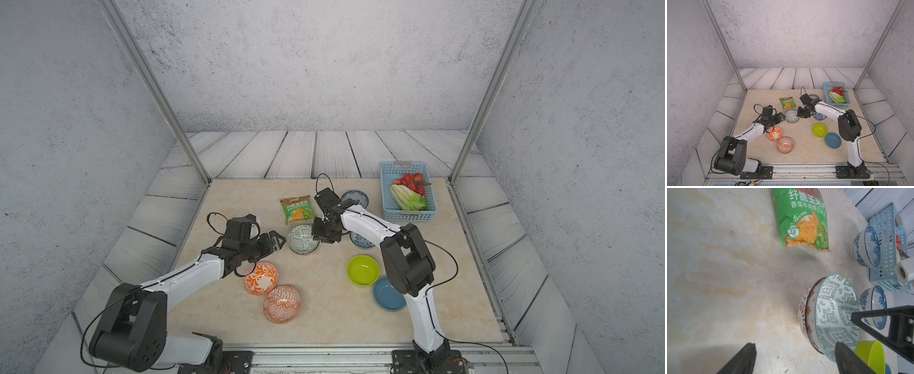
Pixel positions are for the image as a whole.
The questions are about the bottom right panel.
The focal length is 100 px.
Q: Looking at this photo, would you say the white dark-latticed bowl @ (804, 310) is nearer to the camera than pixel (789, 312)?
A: Yes.
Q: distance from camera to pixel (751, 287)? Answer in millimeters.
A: 156 mm.
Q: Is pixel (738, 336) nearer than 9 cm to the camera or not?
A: No.
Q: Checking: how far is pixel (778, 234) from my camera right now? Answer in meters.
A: 0.194 m.
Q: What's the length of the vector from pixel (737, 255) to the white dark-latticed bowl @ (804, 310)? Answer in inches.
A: 4.7 in.
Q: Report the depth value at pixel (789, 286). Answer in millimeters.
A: 195 mm.
